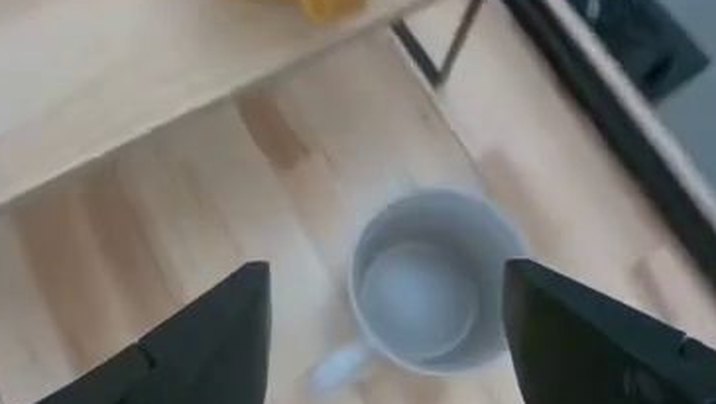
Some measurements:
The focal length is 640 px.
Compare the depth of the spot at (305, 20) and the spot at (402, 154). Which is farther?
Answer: The spot at (402, 154)
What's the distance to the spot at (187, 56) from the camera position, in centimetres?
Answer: 30.2cm
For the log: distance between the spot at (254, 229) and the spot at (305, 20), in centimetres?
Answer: 16.6cm
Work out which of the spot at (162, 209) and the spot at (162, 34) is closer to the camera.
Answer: The spot at (162, 34)
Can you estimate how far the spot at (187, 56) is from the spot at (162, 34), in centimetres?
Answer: 1.7cm
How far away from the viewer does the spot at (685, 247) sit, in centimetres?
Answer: 45.7cm
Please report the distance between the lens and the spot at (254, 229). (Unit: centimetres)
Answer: 43.4cm
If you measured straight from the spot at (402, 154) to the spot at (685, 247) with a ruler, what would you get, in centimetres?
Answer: 20.7cm
